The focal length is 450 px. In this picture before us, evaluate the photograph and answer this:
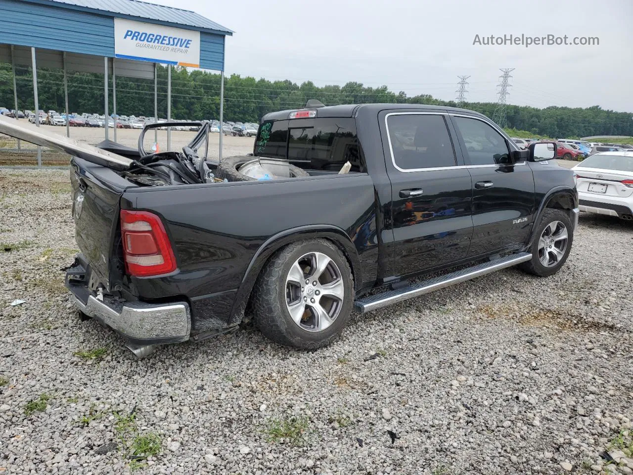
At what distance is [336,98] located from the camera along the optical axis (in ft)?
248

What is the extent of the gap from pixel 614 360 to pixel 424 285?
4.93 ft

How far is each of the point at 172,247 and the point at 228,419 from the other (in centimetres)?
104

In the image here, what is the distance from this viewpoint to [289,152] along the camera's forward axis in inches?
172

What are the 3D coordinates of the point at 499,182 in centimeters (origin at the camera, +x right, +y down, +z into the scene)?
(177, -53, 439)

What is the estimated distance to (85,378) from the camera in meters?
2.89

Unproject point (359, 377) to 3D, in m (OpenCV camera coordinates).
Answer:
(0.29, 0.94, 3.07)

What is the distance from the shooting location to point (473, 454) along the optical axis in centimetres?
239

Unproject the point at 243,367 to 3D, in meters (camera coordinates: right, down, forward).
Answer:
(-0.50, 0.89, 3.12)

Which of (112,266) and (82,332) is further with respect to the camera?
(82,332)

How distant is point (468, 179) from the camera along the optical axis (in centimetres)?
409

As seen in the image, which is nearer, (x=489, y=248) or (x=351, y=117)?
(x=351, y=117)

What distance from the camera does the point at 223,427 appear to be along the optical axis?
252 centimetres

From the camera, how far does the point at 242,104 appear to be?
255 ft

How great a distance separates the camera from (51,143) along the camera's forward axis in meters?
2.99

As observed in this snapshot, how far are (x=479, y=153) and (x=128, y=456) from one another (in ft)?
12.5

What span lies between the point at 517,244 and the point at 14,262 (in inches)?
211

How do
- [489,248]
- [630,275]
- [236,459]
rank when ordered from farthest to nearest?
[630,275], [489,248], [236,459]

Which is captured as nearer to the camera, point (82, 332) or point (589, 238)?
point (82, 332)

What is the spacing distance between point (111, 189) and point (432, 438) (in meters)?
2.29

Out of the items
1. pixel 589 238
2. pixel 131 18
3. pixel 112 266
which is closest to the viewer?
pixel 112 266

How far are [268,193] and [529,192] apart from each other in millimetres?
3092

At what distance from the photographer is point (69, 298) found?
12.8 feet
